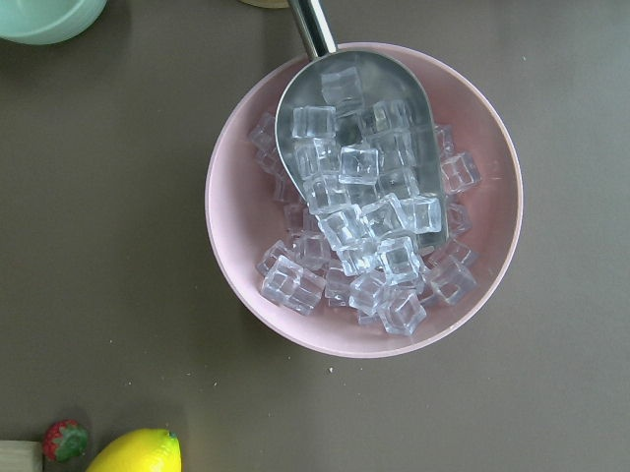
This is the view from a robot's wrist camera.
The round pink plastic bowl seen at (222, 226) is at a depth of 30.2 centimeters.
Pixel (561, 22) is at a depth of 37.9 centimeters.
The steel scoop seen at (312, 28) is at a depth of 26.8 centimeters.
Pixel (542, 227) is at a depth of 37.4 centimeters.
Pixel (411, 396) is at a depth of 37.5 centimeters.
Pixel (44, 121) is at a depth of 40.0 centimeters.
